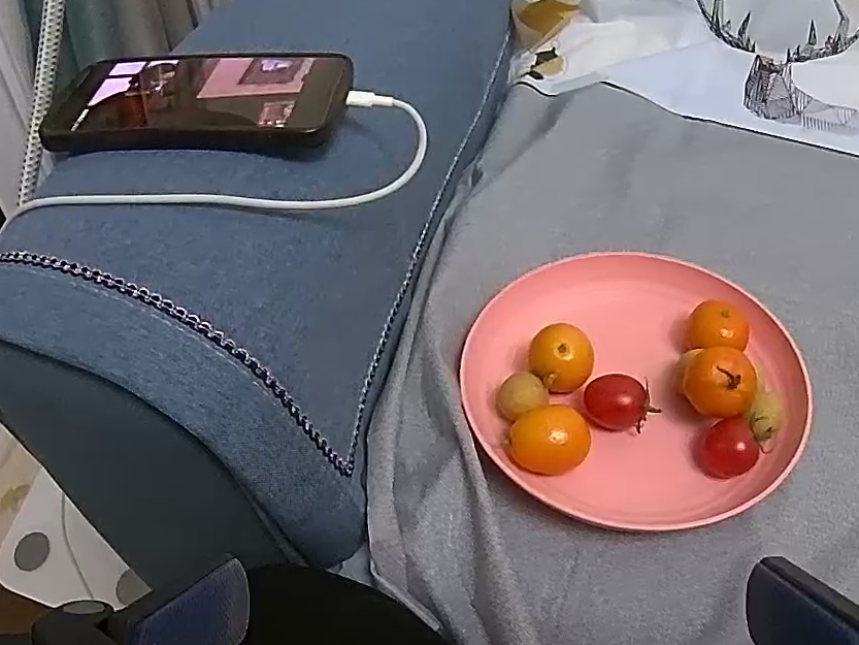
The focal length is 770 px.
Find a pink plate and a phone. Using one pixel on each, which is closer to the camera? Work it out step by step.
Pink plate: at (628, 299), depth ≈ 48.3 cm
Phone: at (267, 103), depth ≈ 35.2 cm
Compare the depths: 35.2 < 48.3
Closer to the camera: phone
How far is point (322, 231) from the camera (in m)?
0.349
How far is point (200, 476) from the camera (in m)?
0.300
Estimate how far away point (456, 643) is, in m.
0.356
